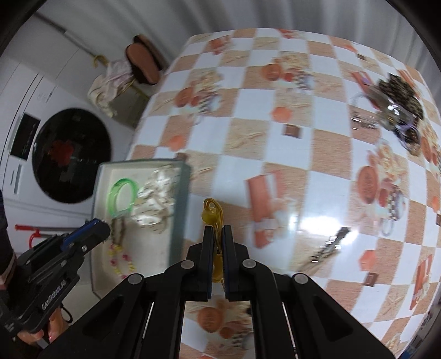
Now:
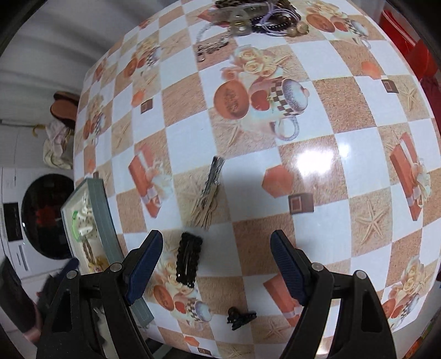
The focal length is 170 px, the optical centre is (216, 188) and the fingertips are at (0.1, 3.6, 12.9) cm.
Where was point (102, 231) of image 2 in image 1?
[174, 232]
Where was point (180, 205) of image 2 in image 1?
[295, 250]
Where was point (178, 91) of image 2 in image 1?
[329, 142]
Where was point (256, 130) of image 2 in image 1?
[373, 219]
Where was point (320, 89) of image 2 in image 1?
[410, 208]
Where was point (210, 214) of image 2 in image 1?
[316, 268]
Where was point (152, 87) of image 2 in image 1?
[302, 116]
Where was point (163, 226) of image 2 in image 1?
[266, 261]
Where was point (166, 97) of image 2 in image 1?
[316, 138]
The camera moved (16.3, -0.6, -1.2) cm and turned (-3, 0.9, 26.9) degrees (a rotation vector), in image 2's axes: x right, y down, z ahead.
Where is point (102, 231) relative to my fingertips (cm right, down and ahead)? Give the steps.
Match in image 1: (174, 232)
Lens distortion: too large to triangulate
Estimated depth: about 23.5 cm
Right of the camera: about -19.2 cm
Down from the camera: about 7.4 cm
From the fingertips = (right, down, depth) - fingertips = (-19.2, 7.4, 23.5) - (0.1, 3.6, 12.9) = (-19.3, 3.8, 10.6) cm
Would closing now pinch that exact spot? no
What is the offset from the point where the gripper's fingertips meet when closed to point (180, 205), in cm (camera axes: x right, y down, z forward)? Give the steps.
Match in image 1: (295, 250)
Lens distortion: too large to triangulate
Estimated depth: about 20.6 cm
Right of the camera = (x - centre x) * depth / focal length = (180 - 216) * 20.6 / 170 = -4.4 cm
Down from the camera = (y - centre y) * depth / focal length = (205 - 188) * 20.6 / 170 = 2.1 cm
From the fingertips = (right, down, depth) - fingertips = (-4.4, 2.1, 20.6) - (0.1, 3.6, 12.9) = (-4.5, -1.5, 7.7) cm
Would closing now pinch that exact spot? no
